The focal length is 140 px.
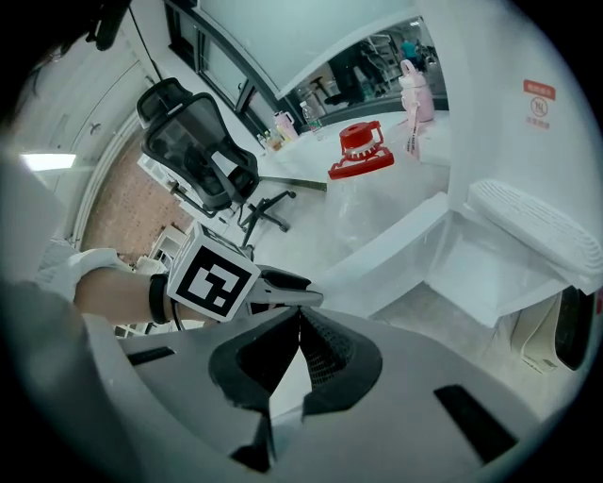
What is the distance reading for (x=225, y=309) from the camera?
0.370 ft

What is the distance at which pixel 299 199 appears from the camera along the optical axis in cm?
122.7

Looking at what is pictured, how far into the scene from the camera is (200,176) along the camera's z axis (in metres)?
0.73

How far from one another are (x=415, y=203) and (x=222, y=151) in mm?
981

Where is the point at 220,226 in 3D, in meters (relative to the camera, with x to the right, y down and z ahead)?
(-1.360, -0.185, 2.172)

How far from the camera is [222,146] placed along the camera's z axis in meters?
0.73

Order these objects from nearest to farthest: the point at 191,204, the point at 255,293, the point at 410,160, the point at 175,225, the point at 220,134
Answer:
the point at 255,293 → the point at 410,160 → the point at 220,134 → the point at 191,204 → the point at 175,225

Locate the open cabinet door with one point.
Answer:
(397, 241)

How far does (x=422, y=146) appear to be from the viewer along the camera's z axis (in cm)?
32.2

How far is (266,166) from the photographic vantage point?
5.276ft

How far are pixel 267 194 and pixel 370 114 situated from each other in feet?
4.61

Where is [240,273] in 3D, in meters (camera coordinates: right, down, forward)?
(-0.054, 0.031, 0.117)

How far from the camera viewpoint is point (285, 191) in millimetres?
1264

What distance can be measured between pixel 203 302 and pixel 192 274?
2.6cm

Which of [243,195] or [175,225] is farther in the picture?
[175,225]

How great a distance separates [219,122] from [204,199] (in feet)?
1.67

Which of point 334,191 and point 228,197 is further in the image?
point 228,197

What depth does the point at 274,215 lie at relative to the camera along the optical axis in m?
1.30
